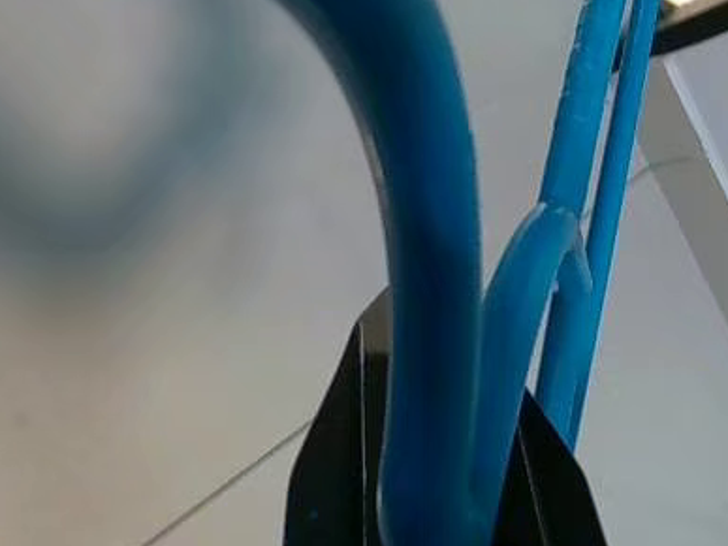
(1) Need to know how much deeper the surface at [570, 132] is than the surface at [427, 499].
Solution: By about 3.8 centimetres.
(2) Need to know how much deeper the surface at [553, 241] is than the surface at [488, 481].
Solution: By about 2.1 centimetres.
(3) Need to know how much deeper the surface at [187, 89] is than the surface at [375, 460].
Solution: By about 71.9 centimetres.
(4) distance camera the surface at [540, 435]
Solution: I'd estimate 8.0 centimetres.
(5) what is distance between the surface at [553, 241] and the surface at [540, 435]
Solution: 2.6 centimetres
(6) what's the real distance the surface at [570, 132] to the surface at [488, 481]
Solution: It's about 5.5 centimetres.
